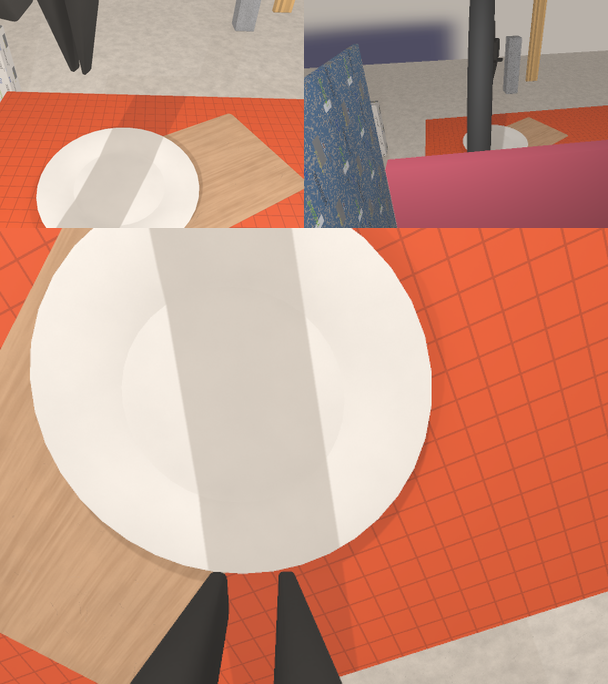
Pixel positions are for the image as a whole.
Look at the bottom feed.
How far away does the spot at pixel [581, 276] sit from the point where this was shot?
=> The depth is 0.293m.
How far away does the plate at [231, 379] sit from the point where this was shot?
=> The depth is 0.312m.
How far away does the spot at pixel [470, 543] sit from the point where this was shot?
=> The depth is 0.363m.
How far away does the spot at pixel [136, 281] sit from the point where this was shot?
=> The depth is 0.283m.
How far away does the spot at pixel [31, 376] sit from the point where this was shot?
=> The depth is 0.300m.
